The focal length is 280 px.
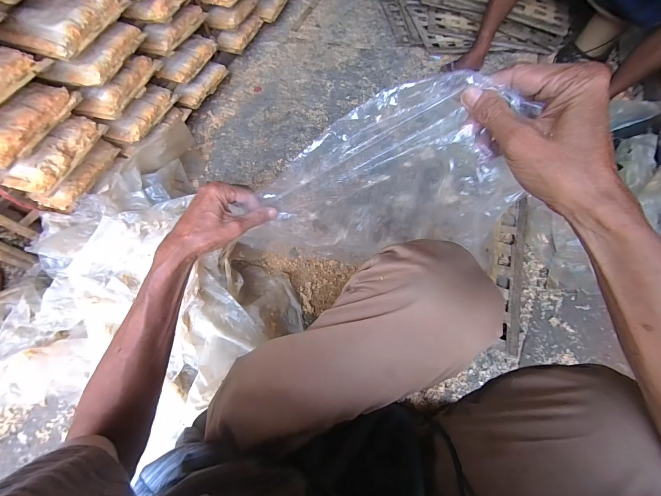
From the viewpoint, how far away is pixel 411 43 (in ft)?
4.023

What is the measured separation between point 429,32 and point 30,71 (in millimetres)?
1301

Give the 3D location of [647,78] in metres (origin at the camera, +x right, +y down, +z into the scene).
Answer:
(1.179, -0.630, 1.055)

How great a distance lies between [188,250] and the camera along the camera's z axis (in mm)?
360

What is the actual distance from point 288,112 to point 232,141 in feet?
0.817

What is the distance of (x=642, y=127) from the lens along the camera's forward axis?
2.737ft

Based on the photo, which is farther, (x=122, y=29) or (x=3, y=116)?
(x=122, y=29)

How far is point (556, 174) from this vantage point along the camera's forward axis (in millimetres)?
208

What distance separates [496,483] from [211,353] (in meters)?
0.567

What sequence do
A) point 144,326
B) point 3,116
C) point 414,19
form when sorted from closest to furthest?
1. point 144,326
2. point 3,116
3. point 414,19

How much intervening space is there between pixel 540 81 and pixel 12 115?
2.875 feet

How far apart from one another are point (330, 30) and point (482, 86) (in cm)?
132.9

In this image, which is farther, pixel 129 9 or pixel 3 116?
pixel 129 9

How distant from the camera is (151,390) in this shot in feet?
1.157

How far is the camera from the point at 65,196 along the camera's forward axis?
68.4 centimetres

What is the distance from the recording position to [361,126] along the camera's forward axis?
11.78 inches

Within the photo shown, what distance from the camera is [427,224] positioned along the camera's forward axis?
366mm

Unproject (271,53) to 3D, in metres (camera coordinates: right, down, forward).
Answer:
(-0.249, -0.813, 1.186)

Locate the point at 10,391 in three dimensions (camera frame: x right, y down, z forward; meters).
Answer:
(-0.681, 0.305, 0.601)

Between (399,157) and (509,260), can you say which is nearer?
(399,157)

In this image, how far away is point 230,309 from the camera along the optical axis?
0.676 metres

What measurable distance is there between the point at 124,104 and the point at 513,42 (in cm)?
146.8

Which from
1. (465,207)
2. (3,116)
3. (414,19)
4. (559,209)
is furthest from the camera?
(414,19)
